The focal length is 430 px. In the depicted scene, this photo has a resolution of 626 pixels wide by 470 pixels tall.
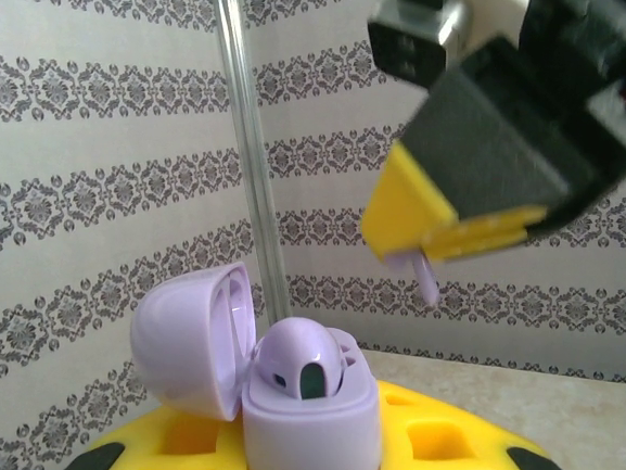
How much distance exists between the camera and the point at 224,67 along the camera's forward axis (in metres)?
0.78

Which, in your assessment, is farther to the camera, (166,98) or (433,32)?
(166,98)

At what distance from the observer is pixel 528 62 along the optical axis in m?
0.15

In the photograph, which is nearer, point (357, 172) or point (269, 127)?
point (357, 172)

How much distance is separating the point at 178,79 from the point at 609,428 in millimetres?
760

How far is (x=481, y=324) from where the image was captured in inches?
27.66

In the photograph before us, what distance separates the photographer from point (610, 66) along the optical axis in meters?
0.12

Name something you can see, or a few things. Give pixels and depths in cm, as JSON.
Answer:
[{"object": "case", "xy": [311, 426], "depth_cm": 6.2}]

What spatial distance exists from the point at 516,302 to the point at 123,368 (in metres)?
0.60

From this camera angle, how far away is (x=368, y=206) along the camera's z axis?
16.2 centimetres

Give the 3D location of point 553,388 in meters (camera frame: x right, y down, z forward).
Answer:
(0.327, 0.208, 0.570)

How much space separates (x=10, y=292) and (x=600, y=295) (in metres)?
0.76

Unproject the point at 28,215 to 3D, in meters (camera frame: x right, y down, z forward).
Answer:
(-0.329, -0.023, 0.488)

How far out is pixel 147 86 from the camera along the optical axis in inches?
24.92

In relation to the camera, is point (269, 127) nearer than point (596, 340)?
No

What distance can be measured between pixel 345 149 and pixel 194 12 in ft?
1.11

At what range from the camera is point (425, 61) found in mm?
190

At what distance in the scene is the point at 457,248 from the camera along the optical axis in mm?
174
